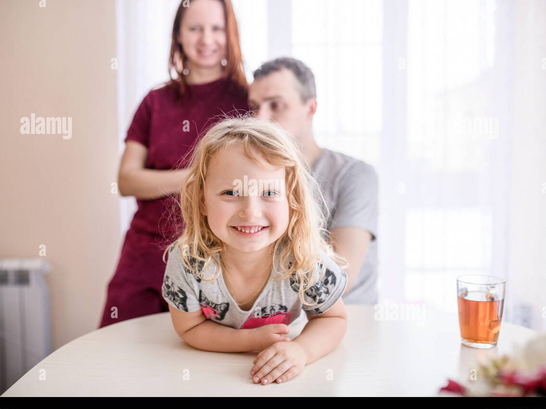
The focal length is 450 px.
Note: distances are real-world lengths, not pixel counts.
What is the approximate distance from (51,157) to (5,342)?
0.85 meters

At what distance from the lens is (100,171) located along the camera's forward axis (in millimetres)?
2006

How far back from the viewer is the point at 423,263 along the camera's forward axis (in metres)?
2.11

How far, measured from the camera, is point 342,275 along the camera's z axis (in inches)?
36.8

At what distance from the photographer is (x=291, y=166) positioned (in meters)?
0.89

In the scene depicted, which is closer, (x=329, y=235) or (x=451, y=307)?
(x=329, y=235)

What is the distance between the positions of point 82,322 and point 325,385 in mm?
1677

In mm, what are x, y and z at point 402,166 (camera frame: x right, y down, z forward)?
(578, -169, 2055)

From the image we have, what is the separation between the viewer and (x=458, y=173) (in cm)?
209

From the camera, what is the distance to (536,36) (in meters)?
2.06

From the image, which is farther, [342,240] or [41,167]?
[41,167]

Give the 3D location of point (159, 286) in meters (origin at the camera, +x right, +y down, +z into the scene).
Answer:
(-0.41, 0.30, 1.61)

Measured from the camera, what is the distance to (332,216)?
4.81 feet

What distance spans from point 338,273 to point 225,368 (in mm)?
298

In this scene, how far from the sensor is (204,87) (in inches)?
64.0

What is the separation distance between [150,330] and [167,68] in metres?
1.32

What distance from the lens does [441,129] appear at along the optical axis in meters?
2.06

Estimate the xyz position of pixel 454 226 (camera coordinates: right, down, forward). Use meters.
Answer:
(0.83, 0.10, 2.11)

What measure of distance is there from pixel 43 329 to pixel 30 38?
127cm

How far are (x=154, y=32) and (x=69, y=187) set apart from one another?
78 centimetres
